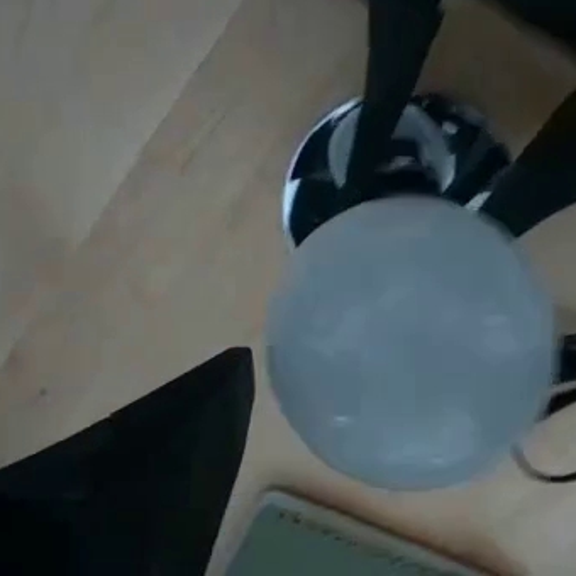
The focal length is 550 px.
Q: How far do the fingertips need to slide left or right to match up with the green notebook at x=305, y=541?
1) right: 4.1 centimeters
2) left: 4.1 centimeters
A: 2
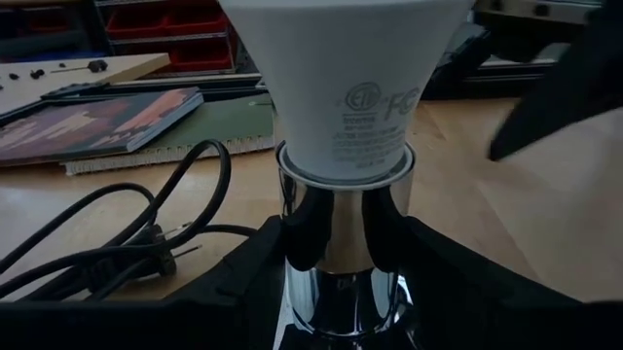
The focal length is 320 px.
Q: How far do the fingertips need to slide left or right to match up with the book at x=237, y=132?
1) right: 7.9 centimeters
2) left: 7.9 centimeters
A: 2
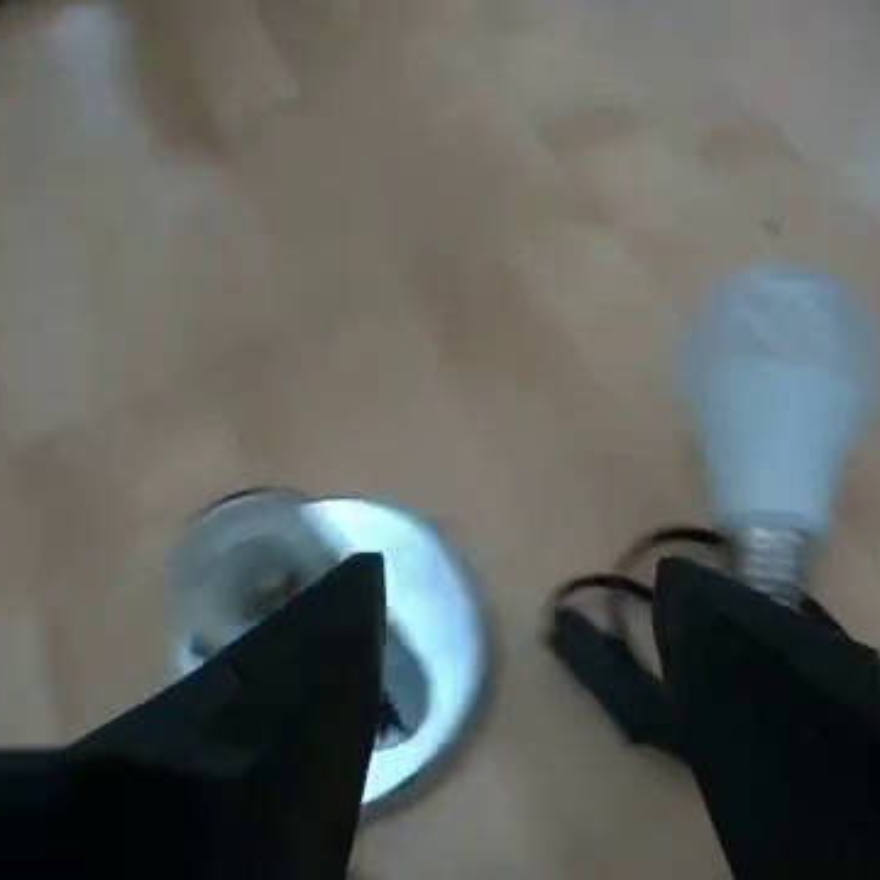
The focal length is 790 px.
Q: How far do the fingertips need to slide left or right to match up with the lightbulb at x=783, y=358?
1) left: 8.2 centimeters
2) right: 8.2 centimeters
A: 2
